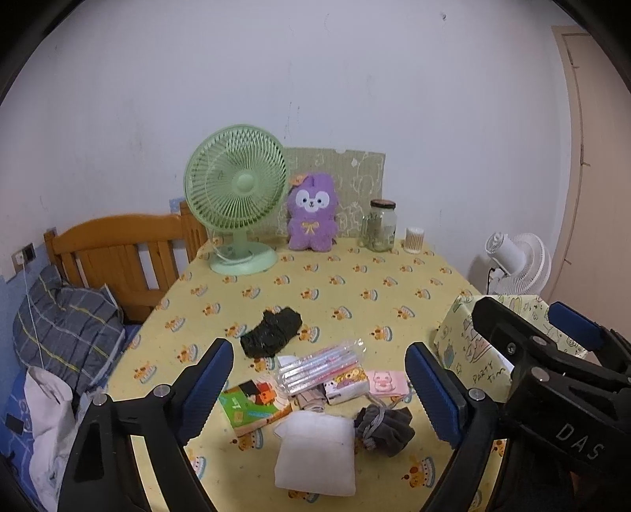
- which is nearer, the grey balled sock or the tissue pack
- The grey balled sock sits closer.
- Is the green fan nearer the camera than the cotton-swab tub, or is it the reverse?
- The green fan, by the look of it.
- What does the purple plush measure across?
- I'd say 5.1 inches.
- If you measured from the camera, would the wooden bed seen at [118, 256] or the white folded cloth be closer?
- I'd say the white folded cloth.
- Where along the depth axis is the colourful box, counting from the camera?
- Maybe 8.9 inches.
